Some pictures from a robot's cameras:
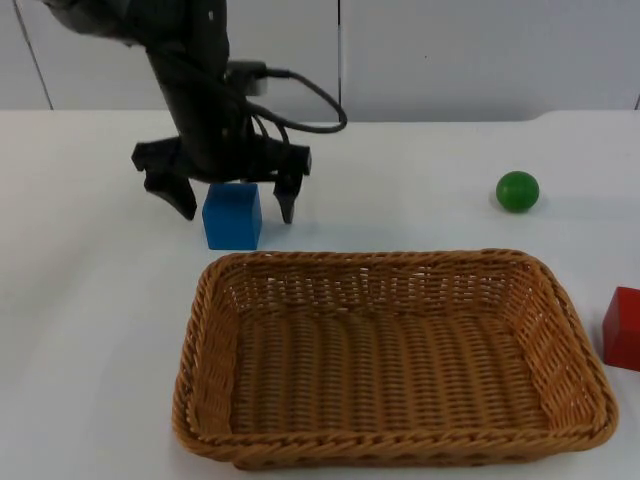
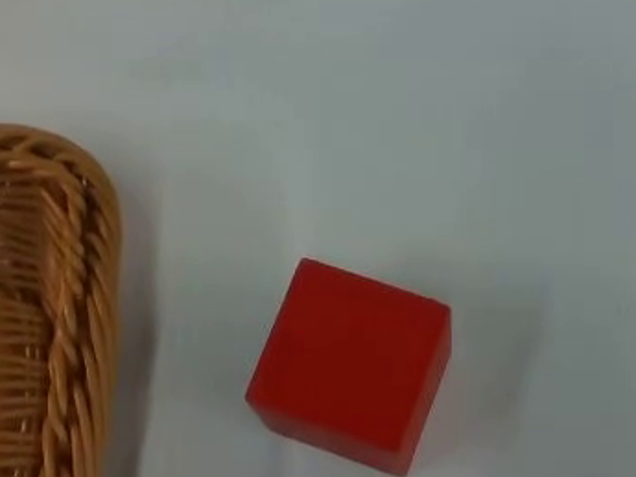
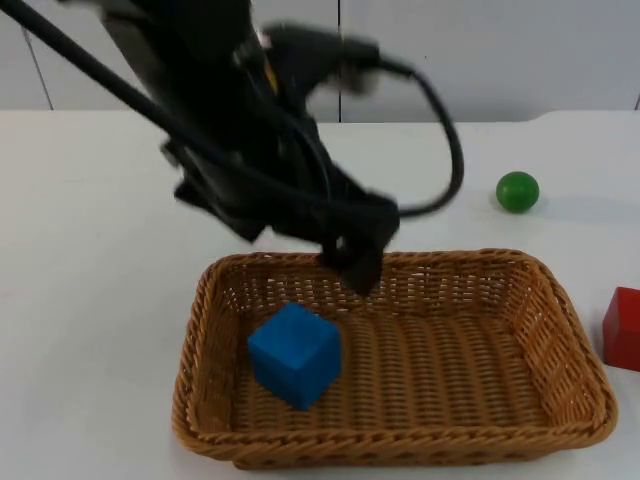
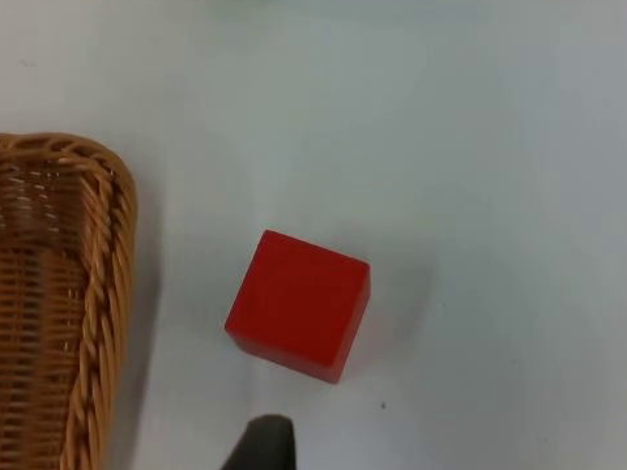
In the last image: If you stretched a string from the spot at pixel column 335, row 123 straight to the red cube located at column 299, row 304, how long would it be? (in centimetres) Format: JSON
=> {"value_cm": 12.4}
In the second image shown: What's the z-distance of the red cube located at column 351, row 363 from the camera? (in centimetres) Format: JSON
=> {"value_cm": 33.2}
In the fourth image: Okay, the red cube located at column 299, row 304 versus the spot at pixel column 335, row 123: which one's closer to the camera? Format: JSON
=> {"value": "red cube located at column 299, row 304"}
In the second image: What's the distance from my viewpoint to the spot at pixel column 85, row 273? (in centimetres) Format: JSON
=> {"value_cm": 34.0}
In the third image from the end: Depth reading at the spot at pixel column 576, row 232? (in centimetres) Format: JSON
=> {"value_cm": 39.3}
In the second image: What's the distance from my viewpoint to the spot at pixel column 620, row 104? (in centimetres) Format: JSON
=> {"value_cm": 41.0}
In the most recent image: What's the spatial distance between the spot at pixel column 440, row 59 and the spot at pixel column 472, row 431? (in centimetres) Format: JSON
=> {"value_cm": 19.8}
